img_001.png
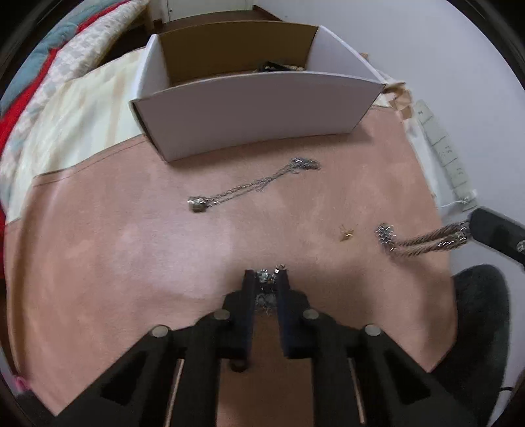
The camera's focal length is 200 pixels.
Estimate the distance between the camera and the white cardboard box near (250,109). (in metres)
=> ~0.119 metres.
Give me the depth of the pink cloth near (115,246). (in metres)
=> ~0.124 metres.
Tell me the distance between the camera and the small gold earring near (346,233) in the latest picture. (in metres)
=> ~0.148 metres.
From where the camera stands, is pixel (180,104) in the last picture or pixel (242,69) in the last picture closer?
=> Pixel (180,104) in the last picture.
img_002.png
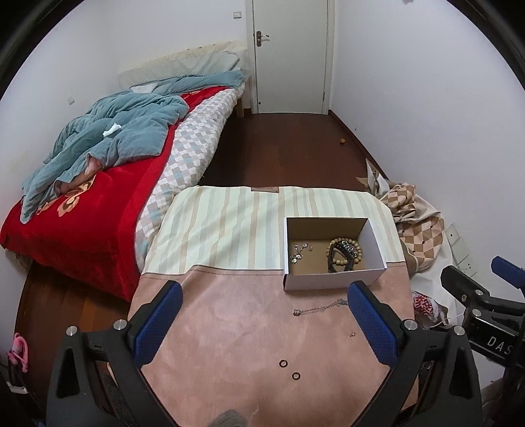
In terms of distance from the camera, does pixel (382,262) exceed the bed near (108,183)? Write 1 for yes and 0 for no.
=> 0
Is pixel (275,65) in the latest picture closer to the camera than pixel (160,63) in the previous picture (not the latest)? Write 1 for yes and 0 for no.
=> 0
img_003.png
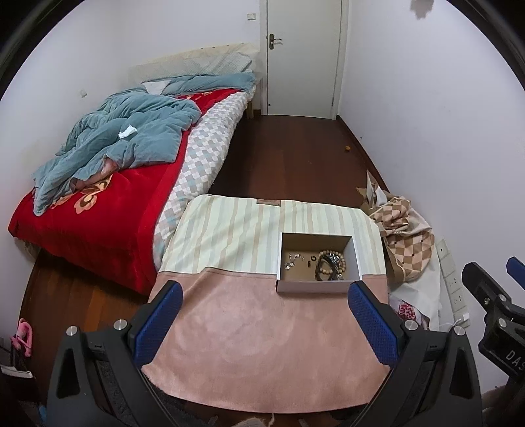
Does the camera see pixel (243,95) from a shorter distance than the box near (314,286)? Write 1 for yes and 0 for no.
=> 0
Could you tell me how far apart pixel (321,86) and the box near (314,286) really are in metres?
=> ~2.331 metres.
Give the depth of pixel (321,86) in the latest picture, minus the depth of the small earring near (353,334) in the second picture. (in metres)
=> 1.585 metres.
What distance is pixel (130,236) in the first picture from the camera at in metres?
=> ~0.128 metres.
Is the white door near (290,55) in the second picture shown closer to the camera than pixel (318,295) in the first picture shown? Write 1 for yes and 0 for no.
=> 0
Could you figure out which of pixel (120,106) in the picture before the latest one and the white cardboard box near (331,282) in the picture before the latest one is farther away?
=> Pixel (120,106) in the picture before the latest one.
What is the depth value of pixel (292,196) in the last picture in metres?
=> ~1.307 metres.
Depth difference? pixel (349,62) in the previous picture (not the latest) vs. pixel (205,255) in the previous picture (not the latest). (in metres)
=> ~0.928 metres.
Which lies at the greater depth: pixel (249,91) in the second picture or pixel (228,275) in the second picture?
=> Pixel (249,91) in the second picture.
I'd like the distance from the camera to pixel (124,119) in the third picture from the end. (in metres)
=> ~0.154 metres.
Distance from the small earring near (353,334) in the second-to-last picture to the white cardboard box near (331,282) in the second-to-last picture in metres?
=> ~0.106 metres.
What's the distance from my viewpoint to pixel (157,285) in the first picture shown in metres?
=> ~0.122 metres.
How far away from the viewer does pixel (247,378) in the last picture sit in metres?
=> ~0.312 metres.
